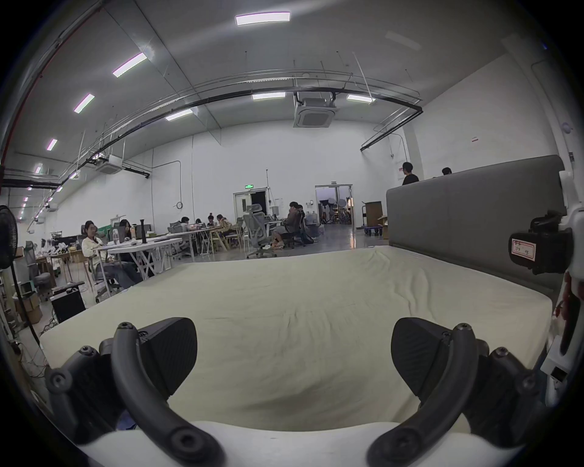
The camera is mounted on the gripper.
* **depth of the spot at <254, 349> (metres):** 0.38
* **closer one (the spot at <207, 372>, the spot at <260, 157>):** spot at <207, 372>
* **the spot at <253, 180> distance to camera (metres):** 6.91
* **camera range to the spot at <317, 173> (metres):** 7.09
